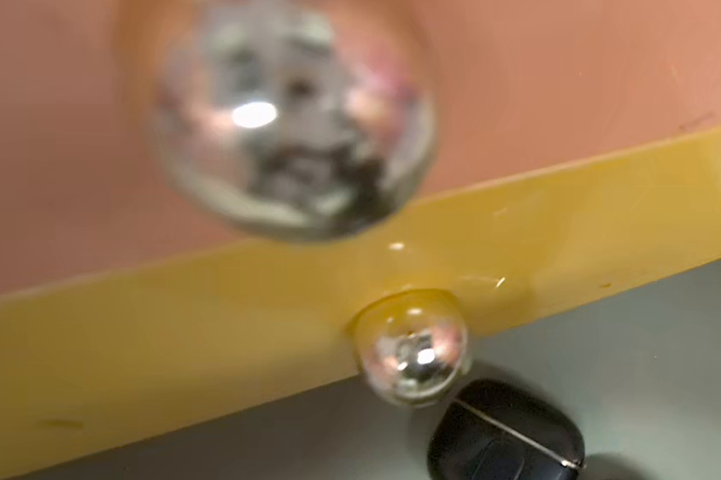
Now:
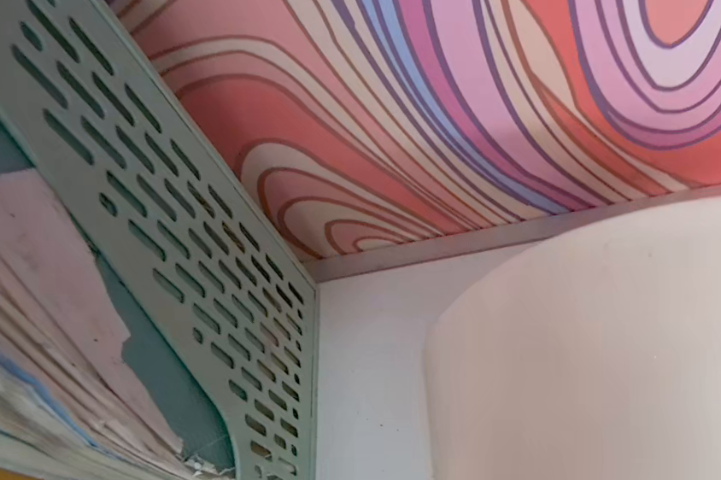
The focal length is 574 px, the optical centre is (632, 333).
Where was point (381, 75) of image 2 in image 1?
out of view
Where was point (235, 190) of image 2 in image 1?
out of view
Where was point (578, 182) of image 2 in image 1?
out of view
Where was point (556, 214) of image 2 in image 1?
out of view
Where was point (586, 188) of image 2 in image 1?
out of view
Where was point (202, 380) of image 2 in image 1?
out of view
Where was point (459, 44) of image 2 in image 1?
out of view
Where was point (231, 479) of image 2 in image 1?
out of view
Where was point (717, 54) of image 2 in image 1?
out of view
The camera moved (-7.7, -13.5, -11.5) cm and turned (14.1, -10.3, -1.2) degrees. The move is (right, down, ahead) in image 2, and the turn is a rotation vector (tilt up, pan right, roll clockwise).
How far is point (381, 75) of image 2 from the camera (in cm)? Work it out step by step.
Match in image 1: out of view, so can't triangulate
Depth ≈ 38.2 cm
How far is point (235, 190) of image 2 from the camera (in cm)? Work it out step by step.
Match in image 1: out of view, so can't triangulate
Depth ≈ 35.3 cm
